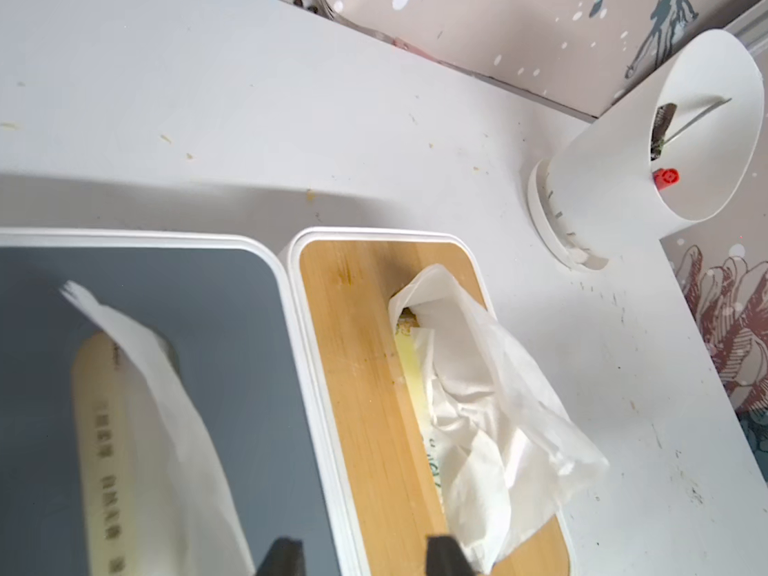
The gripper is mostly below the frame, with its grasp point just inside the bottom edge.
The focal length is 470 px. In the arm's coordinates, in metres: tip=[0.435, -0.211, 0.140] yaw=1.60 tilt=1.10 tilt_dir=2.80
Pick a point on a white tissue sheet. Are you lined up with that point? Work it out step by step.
White tissue sheet: at (513, 458)
Where the gripper would land if lowered vertically: (249, 561)
Error right in the image ≈ 0.098 m
Error up in the image ≈ 0.035 m
Image right, in the arm's axes = (cos(yaw), sin(yaw)) = (cos(1.60), sin(1.60)) = (-0.029, 1.000)
Image up, in the arm's axes = (-sin(yaw), cos(yaw)) = (-1.000, -0.029)
Move = error right * image right + error up * image up = 0.098 * (-0.029, 1.000) + 0.035 * (-1.000, -0.029) = (-0.038, 0.097) m
Target = tip + move = (0.435, -0.211) + (-0.038, 0.097) = (0.397, -0.114) m
Distance to move = sqrt((-0.038)^2 + 0.097^2) = 0.104 m
Lined up (within 0.02 m)? 0.104 >= 0.02, so no
